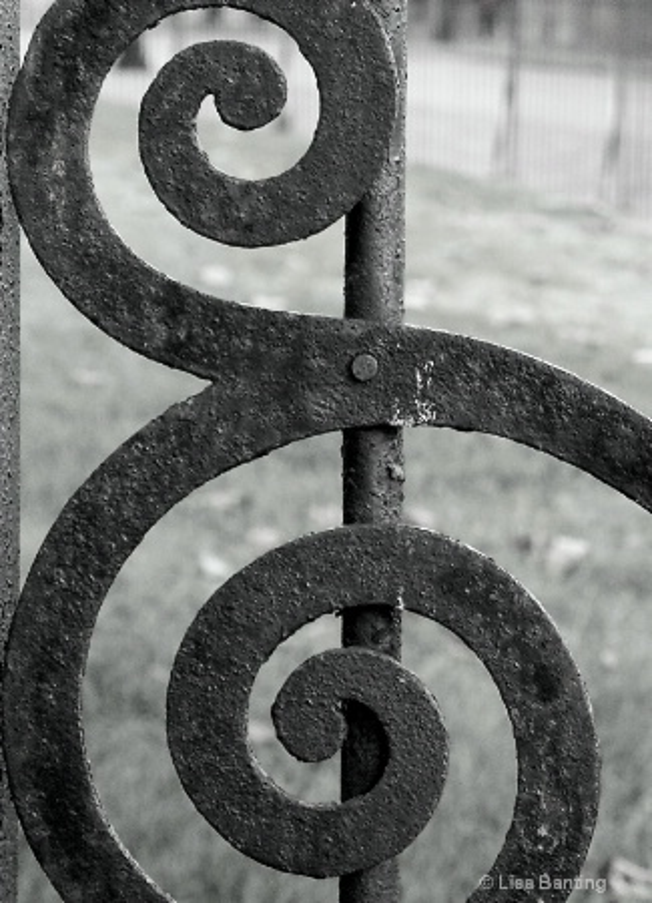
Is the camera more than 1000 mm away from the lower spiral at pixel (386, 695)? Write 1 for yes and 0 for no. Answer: 0
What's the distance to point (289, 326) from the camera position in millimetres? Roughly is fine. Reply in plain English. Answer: The photo places point (289, 326) at a depth of 798 mm.
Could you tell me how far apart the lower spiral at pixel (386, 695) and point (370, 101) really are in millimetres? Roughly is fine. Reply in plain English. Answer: In the real scene, the lower spiral at pixel (386, 695) and point (370, 101) are separated by 208 mm, point to point.
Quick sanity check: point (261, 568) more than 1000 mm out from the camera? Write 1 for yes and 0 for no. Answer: 0
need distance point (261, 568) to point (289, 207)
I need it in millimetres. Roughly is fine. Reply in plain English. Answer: The distance from point (261, 568) to point (289, 207) is 127 mm.
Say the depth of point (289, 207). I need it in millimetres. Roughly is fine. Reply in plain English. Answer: In this image, the depth of point (289, 207) is roughly 789 mm.
